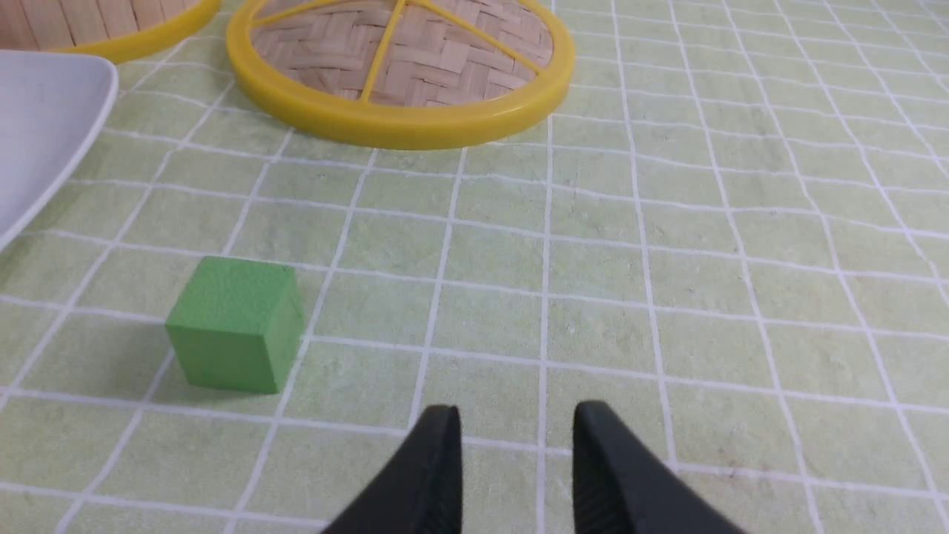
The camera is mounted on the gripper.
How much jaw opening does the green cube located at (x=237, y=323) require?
5.0 centimetres.
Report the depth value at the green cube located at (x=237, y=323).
23.0 centimetres.
